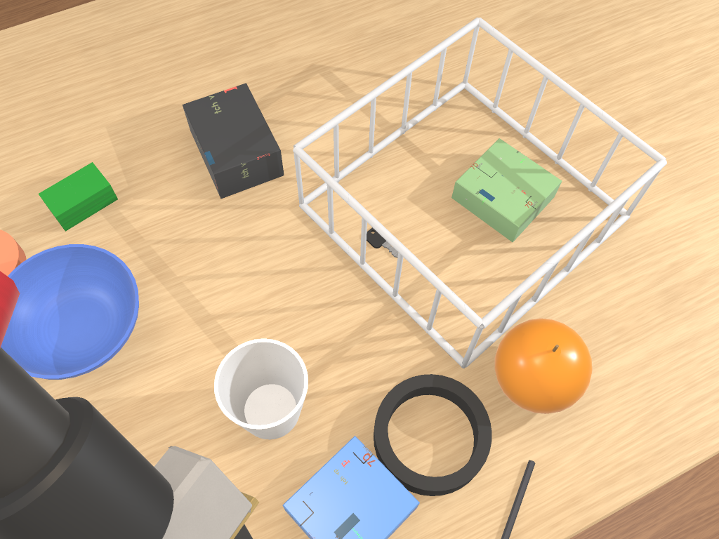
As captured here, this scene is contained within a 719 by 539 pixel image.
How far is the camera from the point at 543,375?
57.3cm

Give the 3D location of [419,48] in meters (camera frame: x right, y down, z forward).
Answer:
(0.069, -0.255, 0.822)

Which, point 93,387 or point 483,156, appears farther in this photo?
point 483,156

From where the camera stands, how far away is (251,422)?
618 mm

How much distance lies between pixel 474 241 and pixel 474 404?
176 millimetres

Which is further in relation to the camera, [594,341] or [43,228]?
[43,228]

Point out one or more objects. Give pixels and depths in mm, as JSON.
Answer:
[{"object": "box", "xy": [505, 189], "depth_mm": 699}]

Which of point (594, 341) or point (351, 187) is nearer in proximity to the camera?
point (594, 341)

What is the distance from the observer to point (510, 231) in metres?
0.697

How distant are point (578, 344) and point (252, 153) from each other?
13.85 inches

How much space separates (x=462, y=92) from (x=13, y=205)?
0.487 meters

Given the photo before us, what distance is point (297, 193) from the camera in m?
0.730

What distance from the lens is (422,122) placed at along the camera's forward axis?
0.774 meters

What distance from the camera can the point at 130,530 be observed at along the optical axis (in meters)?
0.330

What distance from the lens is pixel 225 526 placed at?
1.280ft

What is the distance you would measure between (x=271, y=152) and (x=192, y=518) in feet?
1.331

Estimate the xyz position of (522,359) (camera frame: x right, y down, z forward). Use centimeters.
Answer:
(13.2, 7.4, 58.1)

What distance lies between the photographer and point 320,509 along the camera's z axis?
1.840ft
